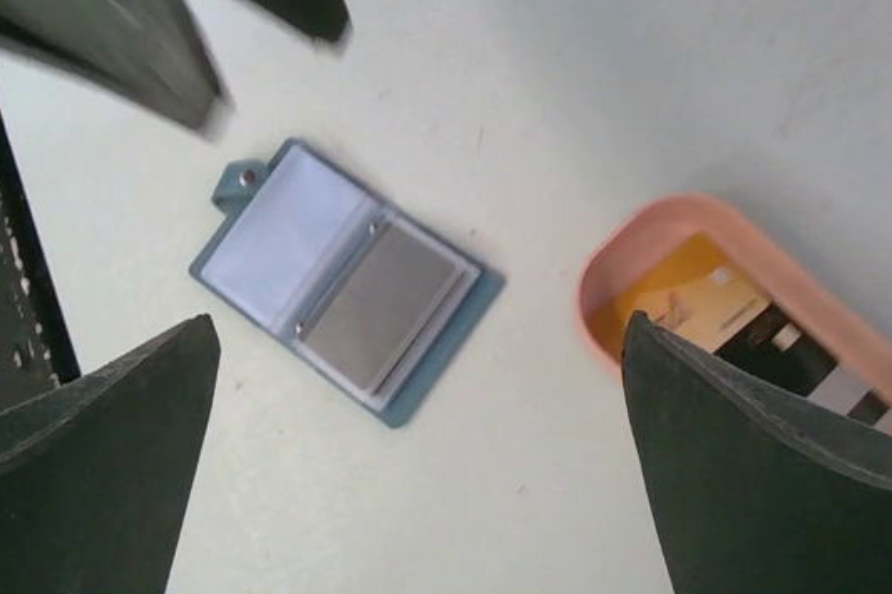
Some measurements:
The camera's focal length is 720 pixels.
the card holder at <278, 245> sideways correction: 8.3 centimeters left
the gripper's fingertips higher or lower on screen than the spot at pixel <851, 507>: higher
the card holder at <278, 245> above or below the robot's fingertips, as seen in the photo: above
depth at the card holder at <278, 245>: 42.2 centimeters
